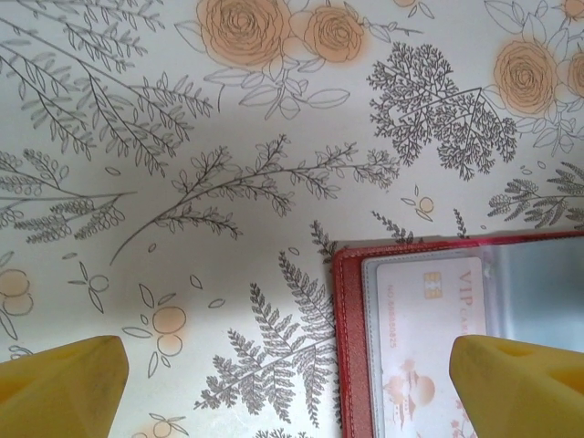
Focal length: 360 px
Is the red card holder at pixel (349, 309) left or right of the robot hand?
right

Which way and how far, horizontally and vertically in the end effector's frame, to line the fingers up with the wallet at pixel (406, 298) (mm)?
49 mm right / 32 mm down

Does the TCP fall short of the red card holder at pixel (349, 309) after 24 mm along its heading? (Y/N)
Y

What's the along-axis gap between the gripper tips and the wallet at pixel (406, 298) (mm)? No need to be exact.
61 mm

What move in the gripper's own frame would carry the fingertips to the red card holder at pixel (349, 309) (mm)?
22 mm right / 33 mm down / 55 mm forward

